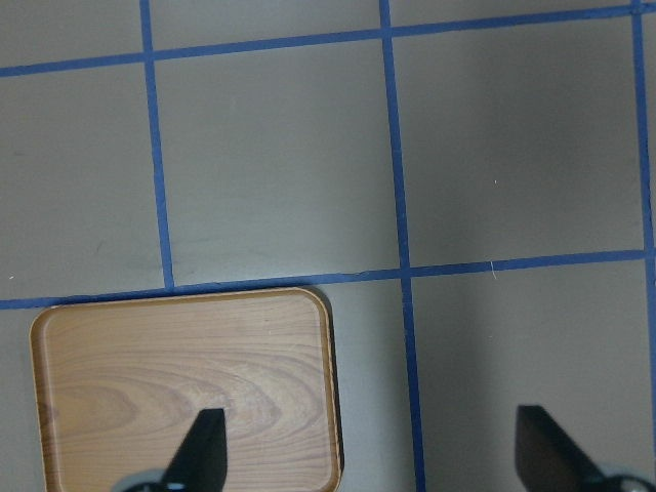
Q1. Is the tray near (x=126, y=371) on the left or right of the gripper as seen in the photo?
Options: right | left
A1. left

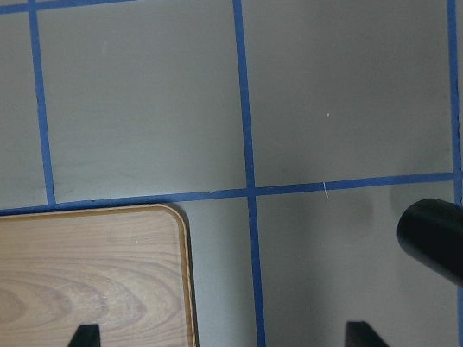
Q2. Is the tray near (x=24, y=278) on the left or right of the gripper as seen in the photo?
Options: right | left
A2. left

